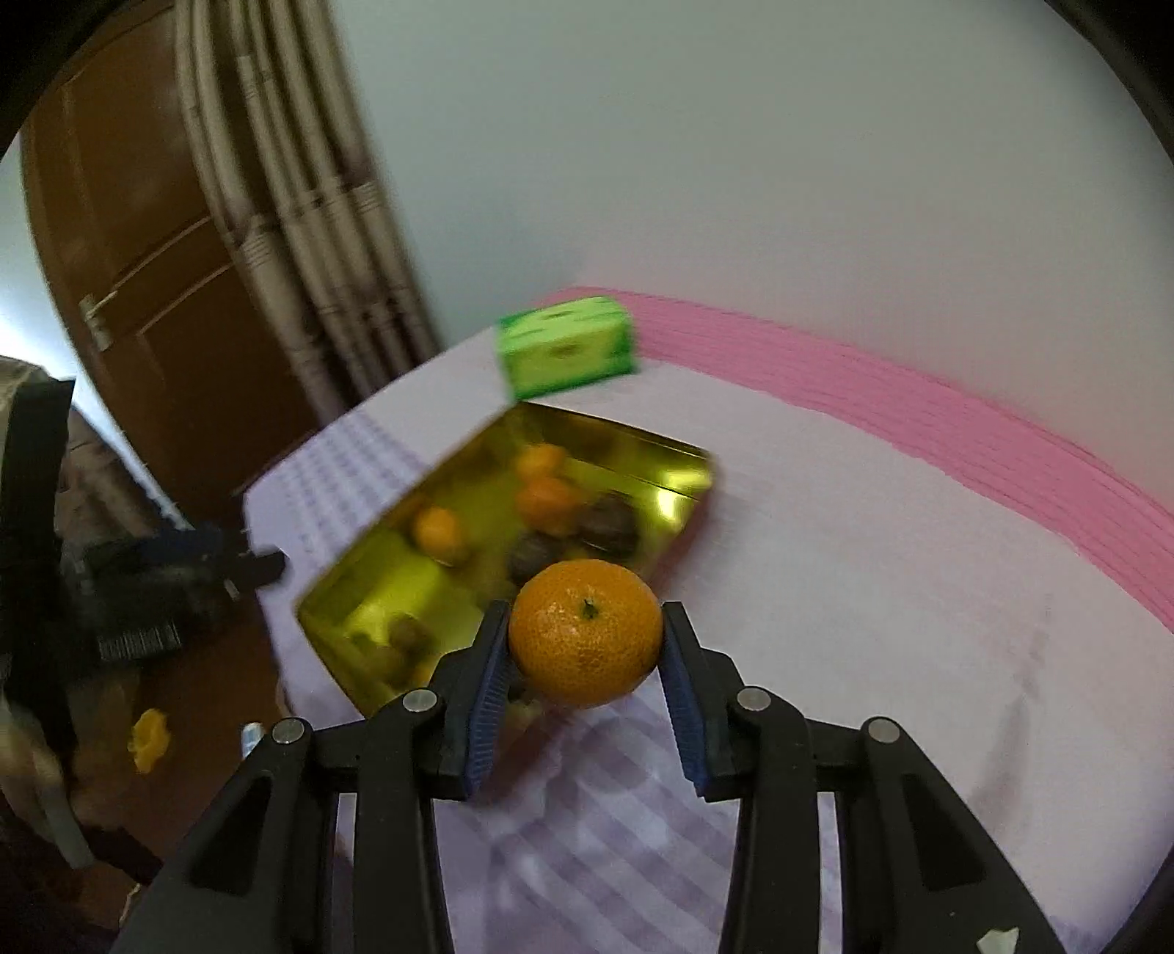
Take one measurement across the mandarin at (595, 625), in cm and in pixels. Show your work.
True size ≈ 3.9 cm
Endpoints: (518, 668), (654, 594)
Apparent size = √((654 - 518)² + (668 - 594)²) = 155 px
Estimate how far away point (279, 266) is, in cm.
95.2
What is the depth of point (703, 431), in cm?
38.6
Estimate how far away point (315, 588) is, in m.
0.275
